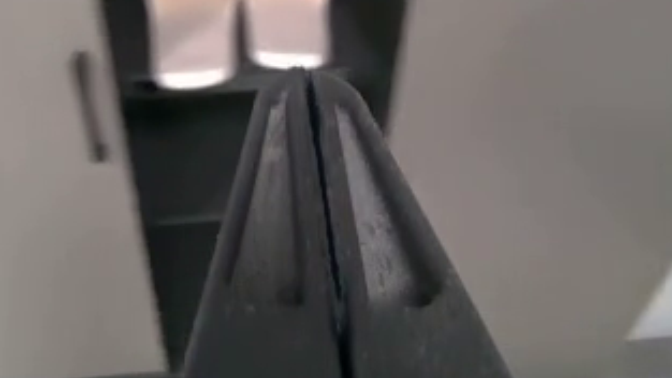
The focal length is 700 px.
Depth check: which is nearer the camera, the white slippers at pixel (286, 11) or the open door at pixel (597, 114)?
the open door
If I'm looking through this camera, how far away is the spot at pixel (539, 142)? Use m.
0.439 m
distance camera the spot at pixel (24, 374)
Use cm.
62.5 cm
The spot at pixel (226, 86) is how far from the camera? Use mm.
444 mm
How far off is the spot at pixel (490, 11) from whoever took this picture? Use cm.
38.9 cm
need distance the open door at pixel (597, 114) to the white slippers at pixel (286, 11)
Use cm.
20.9 cm
